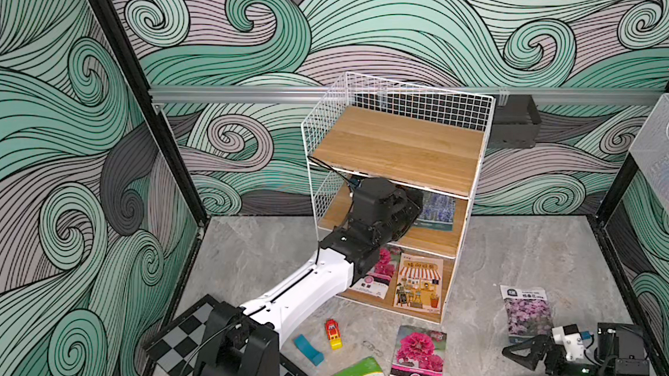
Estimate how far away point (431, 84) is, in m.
0.97
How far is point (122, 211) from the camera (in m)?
0.92
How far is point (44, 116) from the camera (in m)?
0.70
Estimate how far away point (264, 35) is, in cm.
89.5
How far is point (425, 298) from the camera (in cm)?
104.0
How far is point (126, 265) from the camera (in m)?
0.93
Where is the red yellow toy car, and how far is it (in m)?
(332, 327), 0.976 m
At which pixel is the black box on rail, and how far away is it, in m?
(518, 122), 0.973 m
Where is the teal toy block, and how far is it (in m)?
(299, 340), 0.968 m
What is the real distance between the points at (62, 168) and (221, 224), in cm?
49.1
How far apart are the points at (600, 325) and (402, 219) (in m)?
0.37
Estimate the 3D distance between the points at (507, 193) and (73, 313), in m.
1.07
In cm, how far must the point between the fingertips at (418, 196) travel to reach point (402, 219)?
12.1
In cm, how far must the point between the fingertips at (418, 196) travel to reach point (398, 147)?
12.2
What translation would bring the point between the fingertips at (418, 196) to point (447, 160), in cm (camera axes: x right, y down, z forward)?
4.3, -5.0, -11.0
